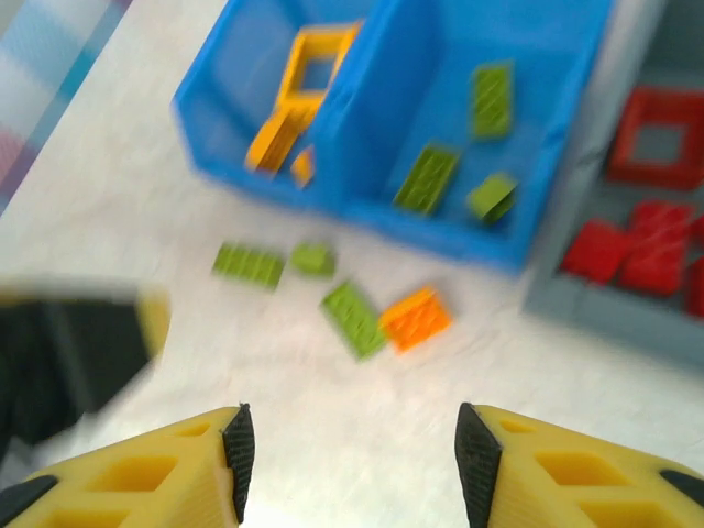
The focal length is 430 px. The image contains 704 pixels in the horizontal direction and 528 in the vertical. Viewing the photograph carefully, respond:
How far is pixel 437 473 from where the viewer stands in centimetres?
31.6

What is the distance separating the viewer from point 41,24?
0.597 metres

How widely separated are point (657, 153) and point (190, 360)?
1.427ft

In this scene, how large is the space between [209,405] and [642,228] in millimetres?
376

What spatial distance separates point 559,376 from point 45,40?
765 millimetres

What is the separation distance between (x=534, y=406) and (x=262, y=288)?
0.818ft

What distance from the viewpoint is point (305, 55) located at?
44.9 centimetres

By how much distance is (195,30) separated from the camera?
1.835ft

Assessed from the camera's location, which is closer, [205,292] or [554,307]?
[554,307]

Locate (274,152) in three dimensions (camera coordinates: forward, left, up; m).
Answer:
(0.422, 0.071, 0.111)

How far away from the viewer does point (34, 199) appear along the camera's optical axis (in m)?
0.554

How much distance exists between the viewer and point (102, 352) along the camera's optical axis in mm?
178

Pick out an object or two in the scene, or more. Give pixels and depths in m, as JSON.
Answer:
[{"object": "blue bin", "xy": [440, 226], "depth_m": 0.315}, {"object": "grey bin", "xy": [616, 314], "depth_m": 0.259}]

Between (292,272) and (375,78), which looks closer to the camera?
(375,78)

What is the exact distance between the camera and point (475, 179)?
373 mm

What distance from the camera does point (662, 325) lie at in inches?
9.77

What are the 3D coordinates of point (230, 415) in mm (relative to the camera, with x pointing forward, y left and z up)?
(84, 23, -29)

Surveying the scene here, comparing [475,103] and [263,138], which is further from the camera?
[263,138]
